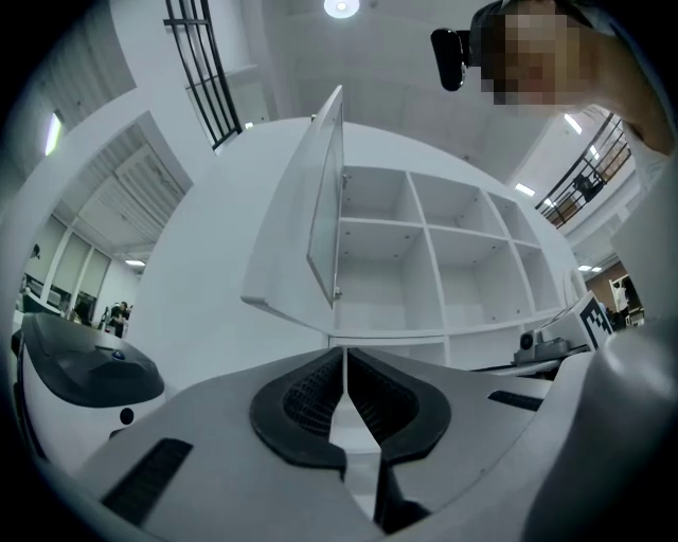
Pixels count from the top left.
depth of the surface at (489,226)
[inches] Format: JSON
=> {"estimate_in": 21.5}
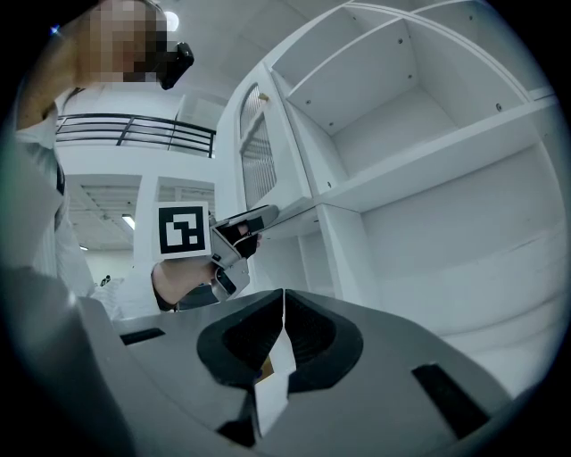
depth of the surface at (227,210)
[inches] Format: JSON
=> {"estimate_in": 49.6}
